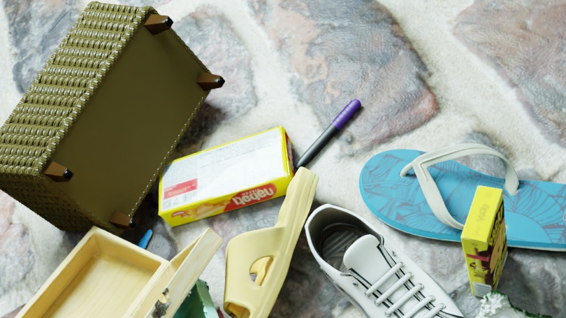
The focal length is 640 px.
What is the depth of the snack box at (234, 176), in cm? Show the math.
Opposite edges: (158, 196), (292, 157)
Actual size ~ 20.1 cm
Size in pixels = sqrt((292 - 158)**2 + (196 - 157)**2) = 140 px
Depth = focal length * actual size / size in pixels = 640 * 20.1 / 140 = 91.9 cm
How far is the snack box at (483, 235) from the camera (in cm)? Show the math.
Opposite edges: (478, 185), (488, 293)
Actual size ~ 11.4 cm
Size in pixels = sqrt((488 - 478)**2 + (293 - 185)**2) = 108 px
Depth = focal length * actual size / size in pixels = 640 * 11.4 / 108 = 67.6 cm
